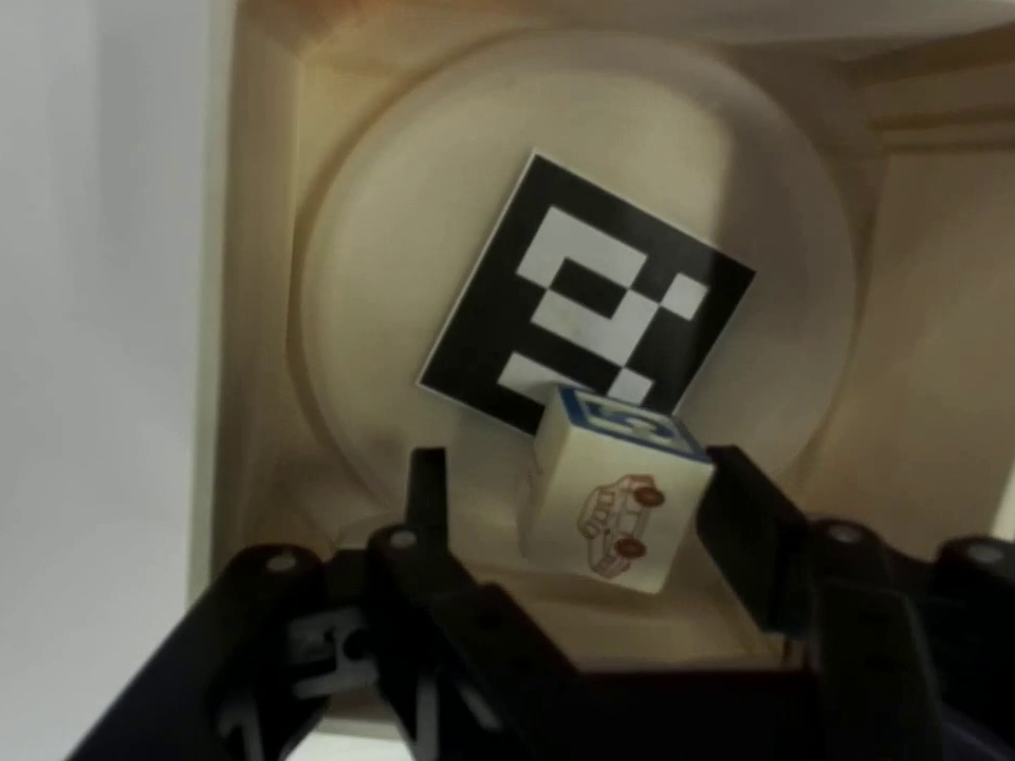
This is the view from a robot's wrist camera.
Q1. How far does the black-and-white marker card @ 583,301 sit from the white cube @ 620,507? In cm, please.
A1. 4.4 cm

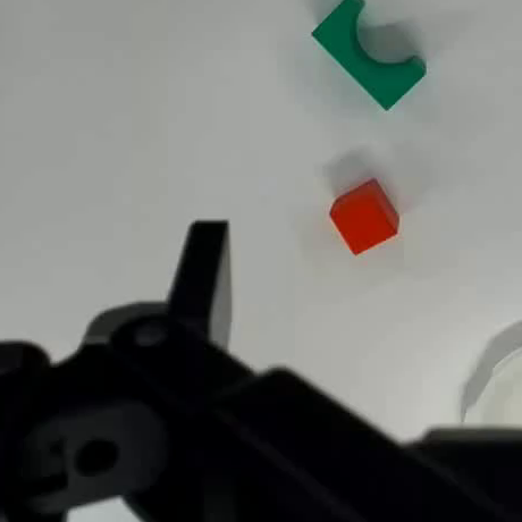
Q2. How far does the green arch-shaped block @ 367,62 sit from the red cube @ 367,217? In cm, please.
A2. 8.8 cm

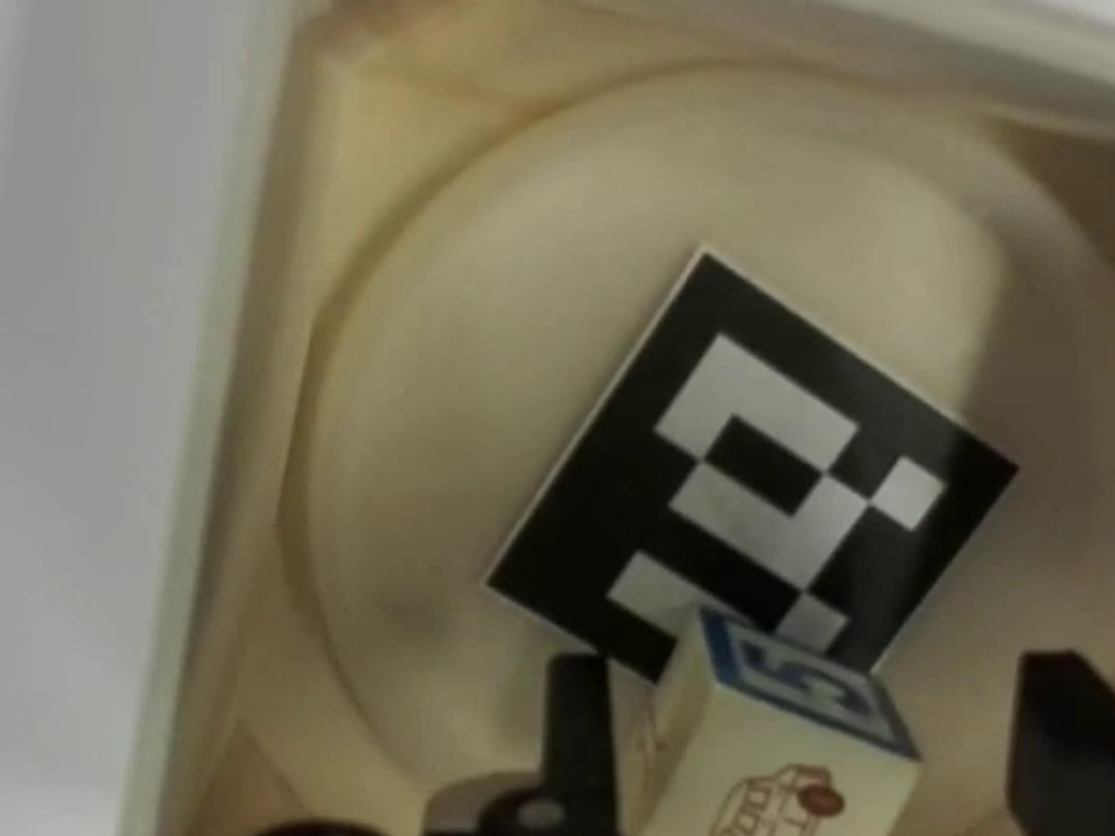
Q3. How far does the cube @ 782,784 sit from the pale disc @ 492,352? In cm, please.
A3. 6.6 cm

